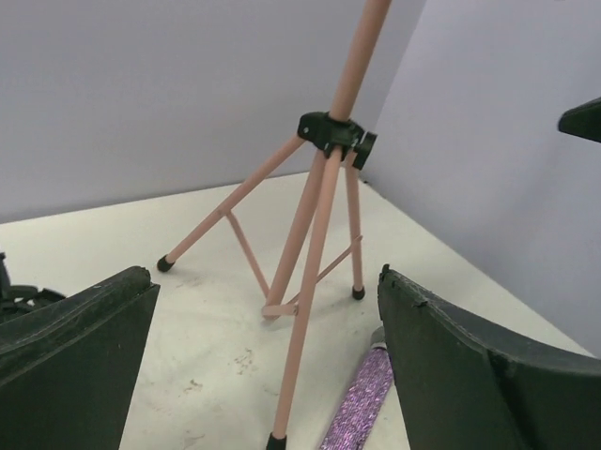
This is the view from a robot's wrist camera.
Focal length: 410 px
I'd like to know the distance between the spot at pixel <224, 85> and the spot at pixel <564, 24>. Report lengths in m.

0.561

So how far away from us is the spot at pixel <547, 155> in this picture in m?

0.733

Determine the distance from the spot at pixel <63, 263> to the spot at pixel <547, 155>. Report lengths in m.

0.799

